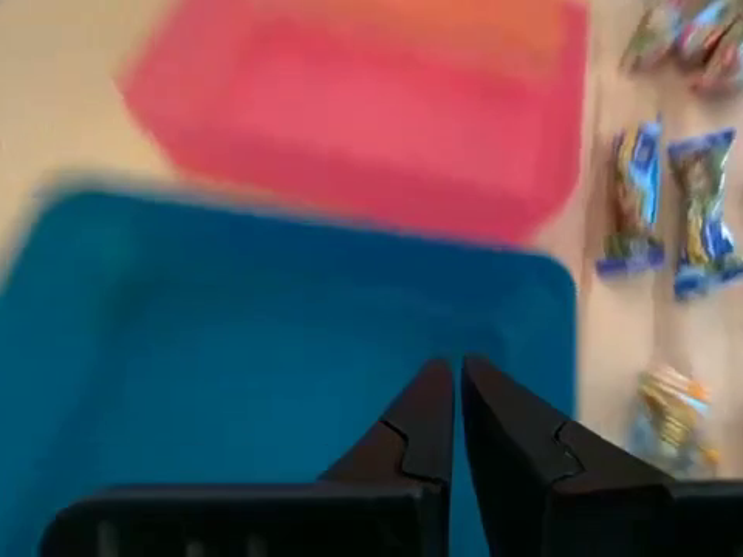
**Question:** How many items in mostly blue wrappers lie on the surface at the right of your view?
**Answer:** Two

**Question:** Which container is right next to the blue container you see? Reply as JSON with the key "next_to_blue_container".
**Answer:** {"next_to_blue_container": "pink container"}

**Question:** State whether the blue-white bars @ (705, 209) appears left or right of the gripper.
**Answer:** Right.

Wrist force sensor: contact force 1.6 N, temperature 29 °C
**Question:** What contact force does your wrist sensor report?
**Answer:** 1.6 N

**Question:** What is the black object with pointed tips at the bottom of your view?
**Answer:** Your gripper

